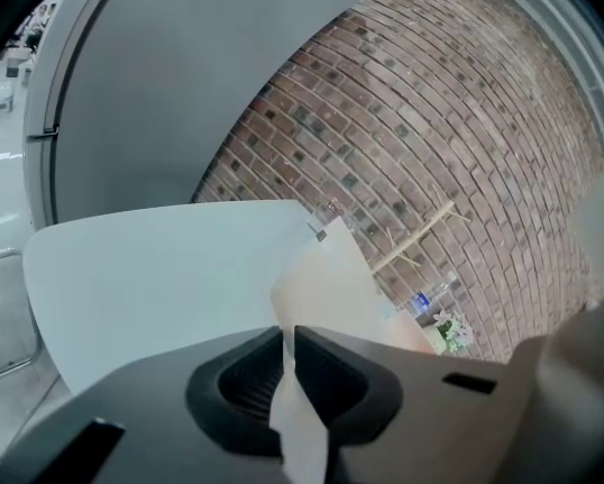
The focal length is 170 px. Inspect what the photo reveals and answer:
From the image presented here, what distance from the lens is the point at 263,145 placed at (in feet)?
1.821

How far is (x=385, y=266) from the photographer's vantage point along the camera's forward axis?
0.571 metres

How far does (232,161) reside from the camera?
0.594 m

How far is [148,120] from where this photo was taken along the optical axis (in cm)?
24.2

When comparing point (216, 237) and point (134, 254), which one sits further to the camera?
point (216, 237)

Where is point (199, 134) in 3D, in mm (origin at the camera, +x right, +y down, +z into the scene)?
(-298, -324, 403)

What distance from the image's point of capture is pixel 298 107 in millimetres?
494

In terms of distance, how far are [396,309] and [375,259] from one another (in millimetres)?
194

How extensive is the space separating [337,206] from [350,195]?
0.055m

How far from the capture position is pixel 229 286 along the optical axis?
0.143 meters

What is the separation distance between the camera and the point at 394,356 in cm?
6.7

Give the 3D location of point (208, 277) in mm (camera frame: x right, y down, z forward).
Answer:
(-81, 31, 132)

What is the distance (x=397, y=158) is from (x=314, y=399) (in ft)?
1.991

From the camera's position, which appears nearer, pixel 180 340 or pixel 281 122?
pixel 180 340

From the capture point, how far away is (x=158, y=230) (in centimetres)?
12.1

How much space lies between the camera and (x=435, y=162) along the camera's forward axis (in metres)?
0.445

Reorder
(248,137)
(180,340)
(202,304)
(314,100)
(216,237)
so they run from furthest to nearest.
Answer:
(248,137) → (314,100) → (216,237) → (202,304) → (180,340)

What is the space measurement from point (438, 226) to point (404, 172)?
0.212 m

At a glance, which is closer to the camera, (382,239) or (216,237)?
(216,237)

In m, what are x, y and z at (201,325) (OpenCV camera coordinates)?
(-0.070, 0.059, 0.101)

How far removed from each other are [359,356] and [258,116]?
71.2 centimetres

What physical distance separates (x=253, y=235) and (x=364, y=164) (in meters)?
0.448

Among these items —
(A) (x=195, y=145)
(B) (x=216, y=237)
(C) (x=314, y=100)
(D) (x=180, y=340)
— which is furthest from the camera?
(C) (x=314, y=100)
